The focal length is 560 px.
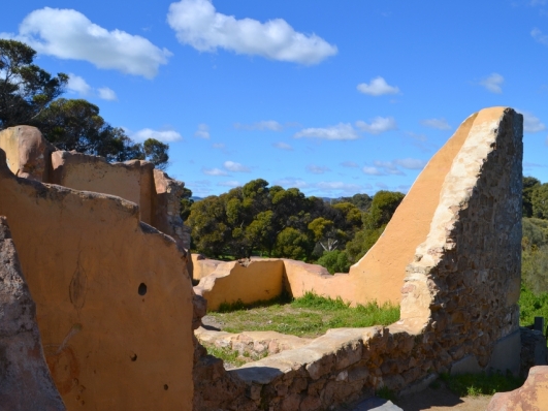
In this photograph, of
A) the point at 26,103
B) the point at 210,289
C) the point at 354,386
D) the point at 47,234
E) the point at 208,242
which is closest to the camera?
the point at 47,234

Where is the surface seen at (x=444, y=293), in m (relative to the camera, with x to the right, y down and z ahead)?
(2.17, 1.13, 7.16)

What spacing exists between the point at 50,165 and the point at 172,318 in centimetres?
385

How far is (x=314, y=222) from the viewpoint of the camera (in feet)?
81.3

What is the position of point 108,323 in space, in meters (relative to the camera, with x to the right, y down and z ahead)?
(-1.00, 0.71, 3.35)

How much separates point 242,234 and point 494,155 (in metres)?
16.2

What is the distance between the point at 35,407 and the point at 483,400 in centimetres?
622

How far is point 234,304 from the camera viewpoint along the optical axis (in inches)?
413

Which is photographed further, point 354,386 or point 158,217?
point 158,217

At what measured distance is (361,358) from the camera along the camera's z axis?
5.93 m

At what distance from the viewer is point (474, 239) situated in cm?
776

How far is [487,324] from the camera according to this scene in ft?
26.9

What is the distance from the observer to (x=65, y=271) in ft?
10.2

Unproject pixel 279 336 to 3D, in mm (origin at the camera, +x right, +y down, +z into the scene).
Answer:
(63, 1600, 6838)

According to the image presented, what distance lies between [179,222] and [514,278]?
18.1ft

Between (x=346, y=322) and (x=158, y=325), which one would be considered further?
(x=346, y=322)

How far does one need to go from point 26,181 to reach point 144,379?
1.48 m

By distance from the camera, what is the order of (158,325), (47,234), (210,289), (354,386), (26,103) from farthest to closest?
(26,103), (210,289), (354,386), (158,325), (47,234)

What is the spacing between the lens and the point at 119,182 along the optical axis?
25.5 feet

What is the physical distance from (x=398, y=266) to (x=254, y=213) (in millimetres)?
16270

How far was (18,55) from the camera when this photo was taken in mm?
19423

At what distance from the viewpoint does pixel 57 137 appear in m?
18.9

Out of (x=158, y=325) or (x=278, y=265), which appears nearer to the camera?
(x=158, y=325)
